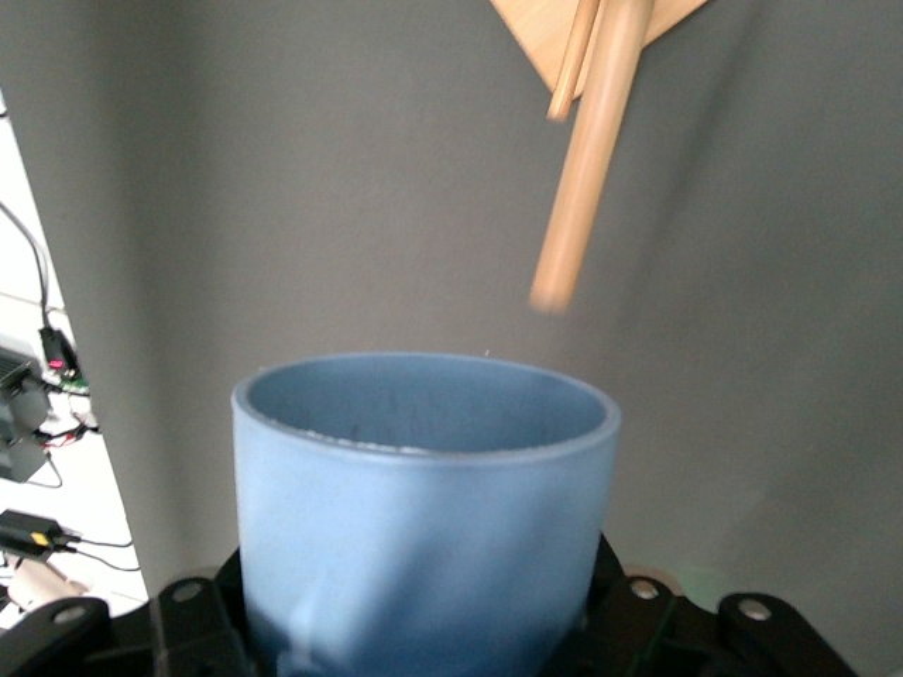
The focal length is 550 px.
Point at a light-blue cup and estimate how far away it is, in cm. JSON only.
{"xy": [421, 492], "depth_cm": 8.0}
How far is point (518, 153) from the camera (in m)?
0.445
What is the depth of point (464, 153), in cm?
45.3
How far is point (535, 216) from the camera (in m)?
0.475
